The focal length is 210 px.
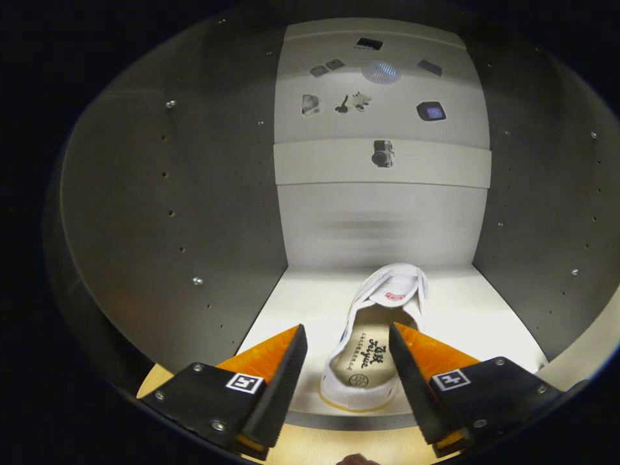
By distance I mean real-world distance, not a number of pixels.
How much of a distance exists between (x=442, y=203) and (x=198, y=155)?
326mm

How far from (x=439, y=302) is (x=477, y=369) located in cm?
20.7

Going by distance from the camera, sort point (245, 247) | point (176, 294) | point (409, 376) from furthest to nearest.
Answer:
point (245, 247), point (176, 294), point (409, 376)

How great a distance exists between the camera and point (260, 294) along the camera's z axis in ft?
0.899

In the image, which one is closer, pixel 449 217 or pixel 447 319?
pixel 447 319

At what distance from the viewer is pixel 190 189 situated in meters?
0.153

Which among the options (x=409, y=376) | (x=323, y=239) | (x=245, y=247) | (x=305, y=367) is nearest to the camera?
(x=409, y=376)

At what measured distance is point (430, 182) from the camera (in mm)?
271

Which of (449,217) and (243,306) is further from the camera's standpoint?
(449,217)

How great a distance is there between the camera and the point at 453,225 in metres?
0.285

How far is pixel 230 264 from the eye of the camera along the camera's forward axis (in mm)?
213

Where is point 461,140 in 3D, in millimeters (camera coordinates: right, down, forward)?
(220, -168, 232)

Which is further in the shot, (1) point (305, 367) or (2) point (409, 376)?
(1) point (305, 367)

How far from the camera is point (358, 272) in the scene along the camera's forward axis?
344 millimetres

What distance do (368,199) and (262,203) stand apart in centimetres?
15.5

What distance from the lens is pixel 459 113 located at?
215 mm

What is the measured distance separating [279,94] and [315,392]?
444mm

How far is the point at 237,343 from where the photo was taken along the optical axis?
0.650 feet

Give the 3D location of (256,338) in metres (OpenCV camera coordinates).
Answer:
(-0.068, 0.138, 0.214)

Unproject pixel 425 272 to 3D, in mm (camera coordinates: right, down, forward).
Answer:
(189, 77, 305)

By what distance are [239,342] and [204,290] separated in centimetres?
9.1

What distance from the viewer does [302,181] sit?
1.047ft

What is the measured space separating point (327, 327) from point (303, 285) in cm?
10.4
